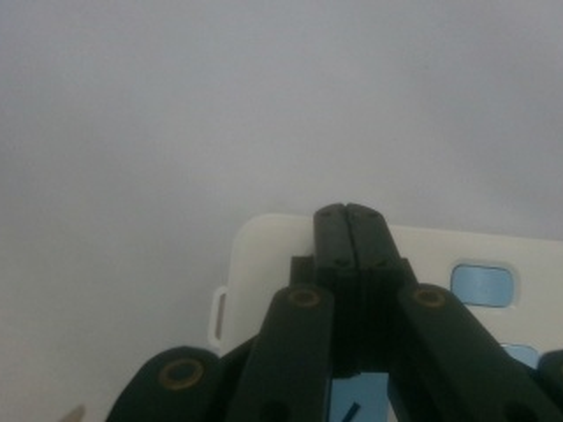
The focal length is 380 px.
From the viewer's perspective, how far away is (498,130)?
0.143 meters

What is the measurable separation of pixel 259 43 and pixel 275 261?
0.091 metres

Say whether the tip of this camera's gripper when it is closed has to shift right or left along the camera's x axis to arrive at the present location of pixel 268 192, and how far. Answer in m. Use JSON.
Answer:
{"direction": "left", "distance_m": 0.022}

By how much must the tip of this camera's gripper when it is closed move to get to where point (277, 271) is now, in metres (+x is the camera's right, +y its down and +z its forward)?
(-0.019, 0.012, 0.003)

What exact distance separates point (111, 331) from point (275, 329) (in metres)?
0.103

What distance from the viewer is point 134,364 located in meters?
0.142

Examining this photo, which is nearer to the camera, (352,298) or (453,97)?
(352,298)

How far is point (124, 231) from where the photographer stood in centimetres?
14.8

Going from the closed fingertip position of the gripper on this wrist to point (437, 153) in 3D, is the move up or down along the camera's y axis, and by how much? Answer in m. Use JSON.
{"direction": "up", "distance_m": 0.029}

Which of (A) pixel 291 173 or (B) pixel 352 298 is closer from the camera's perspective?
(B) pixel 352 298

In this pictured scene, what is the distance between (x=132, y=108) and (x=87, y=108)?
0.018m

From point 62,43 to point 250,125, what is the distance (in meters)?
0.083

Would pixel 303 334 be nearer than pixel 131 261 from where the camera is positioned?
Yes

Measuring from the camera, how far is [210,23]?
15.6cm

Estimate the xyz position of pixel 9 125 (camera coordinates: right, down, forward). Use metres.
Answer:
(-0.105, -0.033, 0.156)

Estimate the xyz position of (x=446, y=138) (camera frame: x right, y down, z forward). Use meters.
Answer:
(0.064, -0.028, 0.144)

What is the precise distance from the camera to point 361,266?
0.256 ft

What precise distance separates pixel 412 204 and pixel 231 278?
73 mm

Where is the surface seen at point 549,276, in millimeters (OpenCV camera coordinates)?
(80, 20, 107)

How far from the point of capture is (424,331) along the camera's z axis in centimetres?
6.1

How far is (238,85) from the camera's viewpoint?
0.499 feet

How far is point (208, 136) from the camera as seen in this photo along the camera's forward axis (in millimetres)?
150

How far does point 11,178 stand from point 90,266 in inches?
1.83

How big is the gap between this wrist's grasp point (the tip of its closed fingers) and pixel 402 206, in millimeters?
43

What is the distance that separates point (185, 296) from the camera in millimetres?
144
